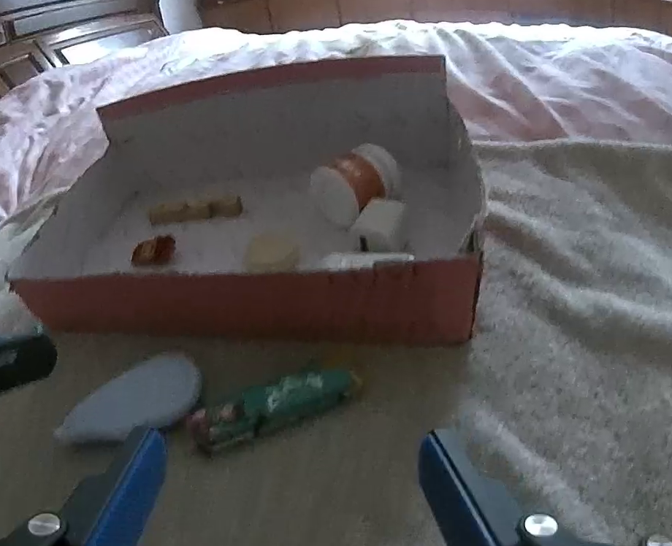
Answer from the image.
Does the gap between the lens and point column 306, row 345 exceed 0.17 meters? Yes.
Does the gap between the lens and point column 9, row 166 exceed 0.77 meters? No.
Does the gap between the lens and point column 592, row 179 exceed 0.68 meters? No.
Does the gap between the lens and point column 638, row 182 exceed 0.1 meters? Yes.
Does the gap between the lens and point column 80, row 477 exceed 0.3 meters? No.
Does the gap between the lens and point column 437, row 110 exceed 0.2 meters? Yes.
How far away does point column 333, row 14 sit from the point where this was shot? Estimated at 2.095 meters.
